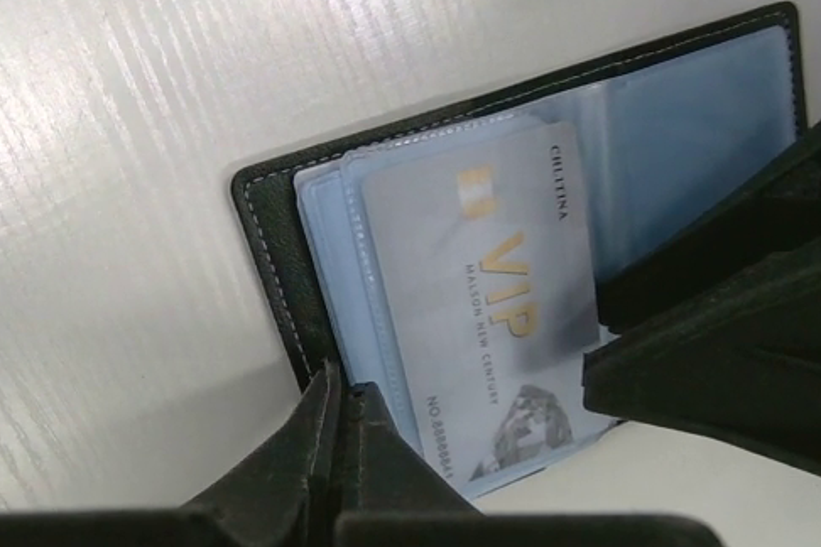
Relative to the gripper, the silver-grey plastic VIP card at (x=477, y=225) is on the right.
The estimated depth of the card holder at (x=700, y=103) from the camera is 6.8 in.
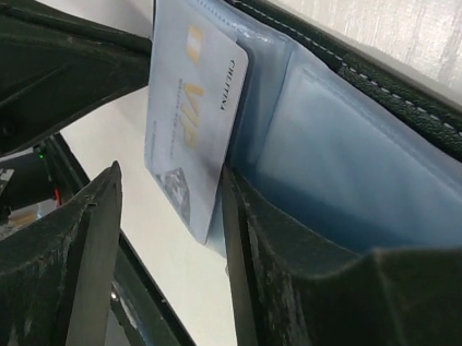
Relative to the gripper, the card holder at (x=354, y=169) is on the right.
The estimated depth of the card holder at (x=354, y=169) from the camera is 3.9 in.
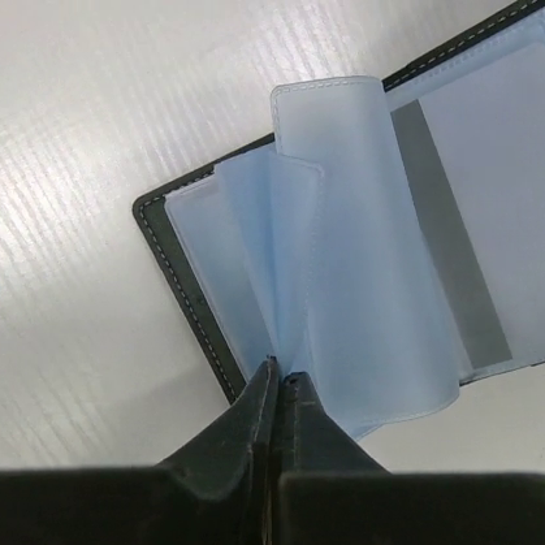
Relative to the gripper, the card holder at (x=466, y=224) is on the right.
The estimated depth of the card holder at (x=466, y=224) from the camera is 6.1 in.
